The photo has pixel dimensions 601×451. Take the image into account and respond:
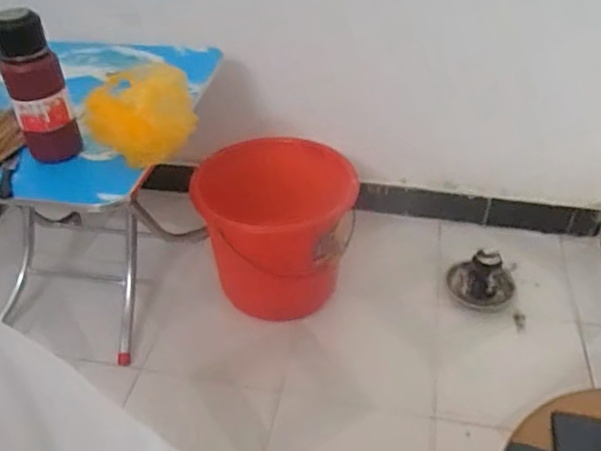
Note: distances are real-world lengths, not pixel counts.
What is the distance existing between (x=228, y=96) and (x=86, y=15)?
1.241 ft

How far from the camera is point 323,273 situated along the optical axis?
4.206 feet

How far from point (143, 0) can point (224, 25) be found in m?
0.176

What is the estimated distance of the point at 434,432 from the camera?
3.588ft

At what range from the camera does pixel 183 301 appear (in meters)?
1.400

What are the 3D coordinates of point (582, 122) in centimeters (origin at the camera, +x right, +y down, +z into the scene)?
(66.0, -24.2, 139.3)

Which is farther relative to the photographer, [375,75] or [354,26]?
[375,75]

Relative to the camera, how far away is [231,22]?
3.968 feet

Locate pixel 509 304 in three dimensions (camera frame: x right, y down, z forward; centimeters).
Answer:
(47.0, 17.9, 133.5)

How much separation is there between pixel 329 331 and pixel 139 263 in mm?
519

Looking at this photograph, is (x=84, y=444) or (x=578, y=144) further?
(x=578, y=144)

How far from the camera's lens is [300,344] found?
1.285m

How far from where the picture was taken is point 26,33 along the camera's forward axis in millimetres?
856

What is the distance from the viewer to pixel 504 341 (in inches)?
50.33

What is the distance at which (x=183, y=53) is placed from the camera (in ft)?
4.385

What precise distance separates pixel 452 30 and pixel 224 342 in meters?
0.819

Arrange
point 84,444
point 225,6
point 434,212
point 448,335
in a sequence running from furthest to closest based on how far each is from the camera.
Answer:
point 434,212, point 448,335, point 225,6, point 84,444

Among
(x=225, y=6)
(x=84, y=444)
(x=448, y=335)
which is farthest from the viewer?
(x=448, y=335)

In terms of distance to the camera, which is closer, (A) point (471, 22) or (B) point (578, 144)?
(A) point (471, 22)

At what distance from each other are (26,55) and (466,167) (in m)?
1.063

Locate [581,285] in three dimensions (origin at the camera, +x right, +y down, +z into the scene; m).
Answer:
(0.660, 0.141, 1.403)

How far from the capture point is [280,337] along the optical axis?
1.304 metres

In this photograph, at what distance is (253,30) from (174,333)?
69.3 centimetres
